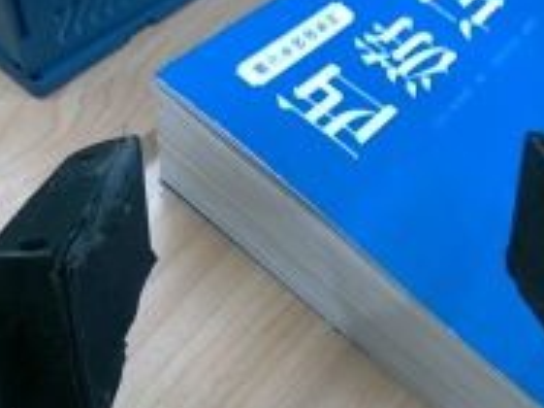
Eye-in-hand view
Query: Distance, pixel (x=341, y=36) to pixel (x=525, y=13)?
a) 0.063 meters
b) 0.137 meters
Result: a
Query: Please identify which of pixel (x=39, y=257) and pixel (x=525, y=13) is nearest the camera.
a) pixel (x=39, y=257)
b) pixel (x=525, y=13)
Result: a
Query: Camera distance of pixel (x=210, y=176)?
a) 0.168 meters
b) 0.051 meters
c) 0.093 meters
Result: a
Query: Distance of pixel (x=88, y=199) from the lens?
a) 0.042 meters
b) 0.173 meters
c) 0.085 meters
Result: c
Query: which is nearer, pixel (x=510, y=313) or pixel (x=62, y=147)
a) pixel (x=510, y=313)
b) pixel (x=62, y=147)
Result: a
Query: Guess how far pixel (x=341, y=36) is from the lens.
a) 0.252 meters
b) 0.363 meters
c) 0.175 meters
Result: c
